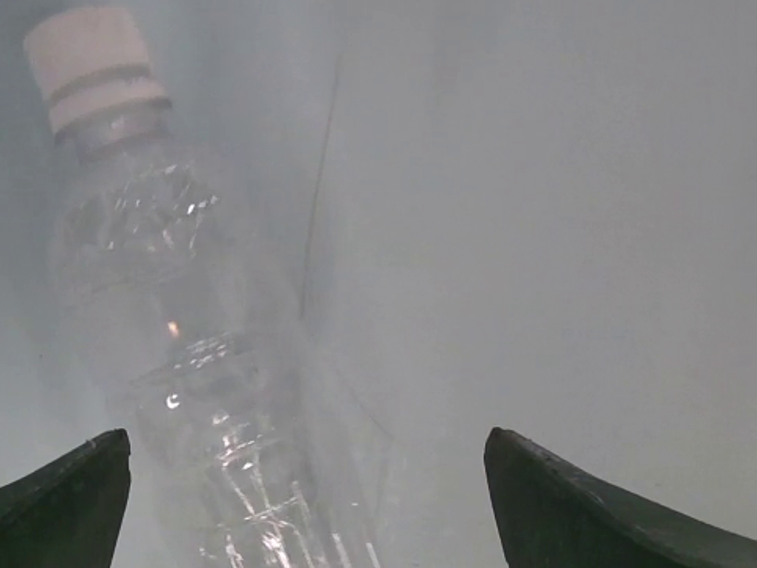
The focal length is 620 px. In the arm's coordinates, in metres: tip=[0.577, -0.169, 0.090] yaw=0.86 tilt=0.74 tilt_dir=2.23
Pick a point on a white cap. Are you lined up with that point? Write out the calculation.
White cap: at (87, 54)
Where the gripper would land if lowered vertically: (274, 392)
Gap right in the image ≈ -0.055 m
Gap up in the image ≈ 0.108 m
Image right, in the arm's axes = (cos(yaw), sin(yaw)) = (cos(0.86), sin(0.86)) = (0.652, 0.758)
Image up, in the arm's axes = (-sin(yaw), cos(yaw)) = (-0.758, 0.652)
Move = gap right × image right + gap up × image up = -0.055 × (0.652, 0.758) + 0.108 × (-0.758, 0.652) = (-0.118, 0.029) m
Target = tip + move = (0.577, -0.169) + (-0.118, 0.029) = (0.459, -0.140) m
Distance to move = √((-0.118)² + 0.029²) = 0.122 m
Lined up (within 0.02 m)? 0.122 ≥ 0.02, so no
